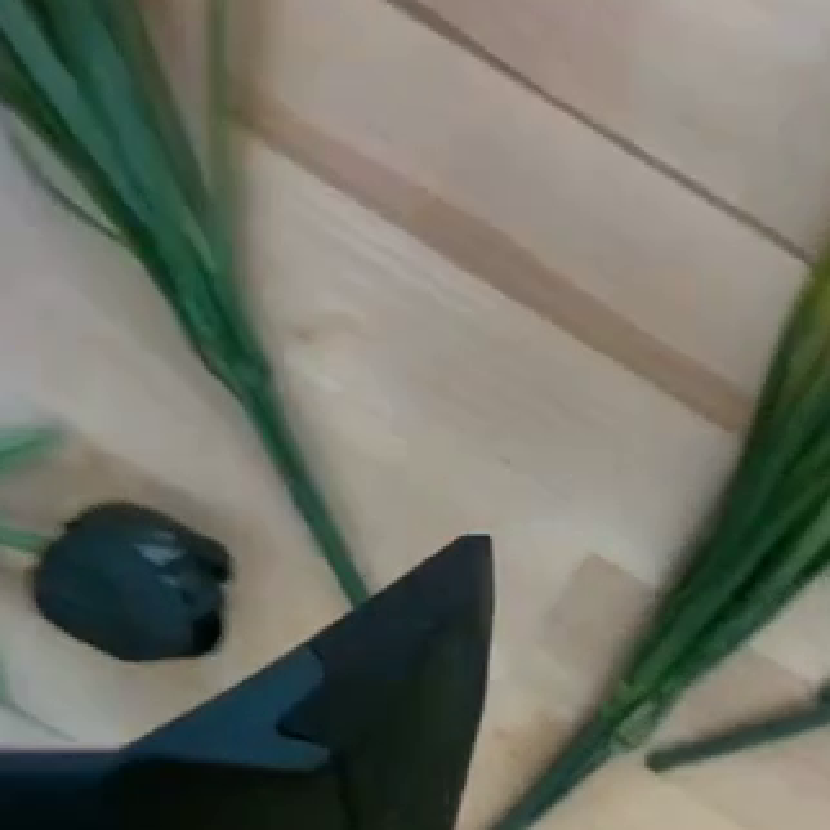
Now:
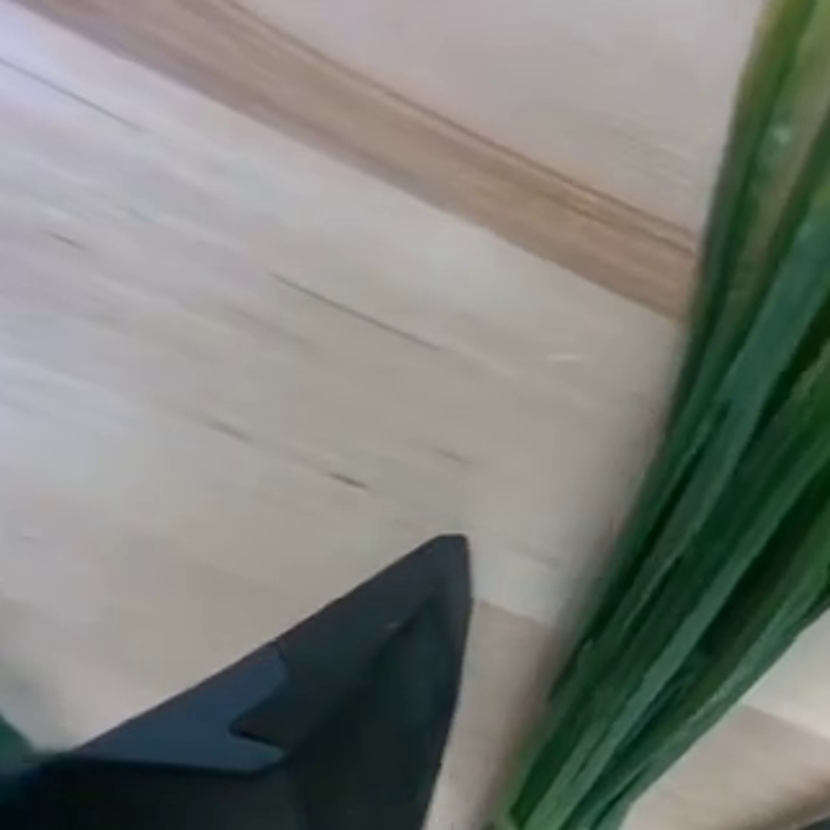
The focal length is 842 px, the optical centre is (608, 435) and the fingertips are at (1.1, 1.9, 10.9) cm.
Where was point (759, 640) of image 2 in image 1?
[757, 600]
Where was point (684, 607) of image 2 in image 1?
[726, 576]
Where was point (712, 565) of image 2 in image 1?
[742, 555]
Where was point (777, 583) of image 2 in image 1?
[777, 566]
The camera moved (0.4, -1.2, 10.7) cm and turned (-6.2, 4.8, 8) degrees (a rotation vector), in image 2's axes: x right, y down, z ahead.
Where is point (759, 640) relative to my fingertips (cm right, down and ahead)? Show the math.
Same point in image 1: (757, 600)
Lens distortion: small
Without the rotation = (757, 600) rotated by (6.2, -4.8, -8) degrees = (698, 489)
Shift in y = 489 - 640 = -151 px
Pixels from centre = 489 - 435 = 54 px
Depth = (focal length · move down - pixels from centre · move ahead) / shift = (842 · (-1.2) - 54 · 10.7) / (-151) = (-1010.4 - 577.8) / (-151) = -1588.2 / (-151) = 10.5 cm
Right of the camera = (x - centre x) · depth / focal length = (759 - 608) · 10.5 / 842 = 1.9 cm
Down from the camera = (y - centre y) · depth / focal length = (640 - 435) · 10.5 / 842 = 2.6 cm
Offset = (right, down, depth) - fingertips = (1.9, 2.6, 10.5) - (1.1, 1.9, 10.9) = (0.8, 0.7, -0.4) cm
If I closed now, would that point be between the fingertips? yes
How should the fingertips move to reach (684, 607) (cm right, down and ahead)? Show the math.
Same point in image 1: (726, 576)
Lens distortion: small
Without the rotation = (726, 576) rotated by (6.2, -4.8, -8) degrees = (666, 471)
Shift in y = 471 - 607 = -136 px
Pixels from centre = 471 - 435 = 36 px
Depth = (focal length · move down - pixels from centre · move ahead) / shift = (842 · (-1.2) - 36 · 10.7) / (-136) = (-1010.4 - 385.2) / (-136) = -1395.6 / (-136) = 10.3 cm
Right of the camera = (x - centre x) · depth / focal length = (684 - 608) · 10.3 / 842 = 0.9 cm
Down from the camera = (y - centre y) · depth / focal length = (607 - 435) · 10.3 / 842 = 2.1 cm
Offset = (right, down, depth) - fingertips = (0.9, 2.1, 10.3) - (1.1, 1.9, 10.9) = (-0.2, 0.2, -0.6) cm
If I closed now, would that point be between the fingertips? yes
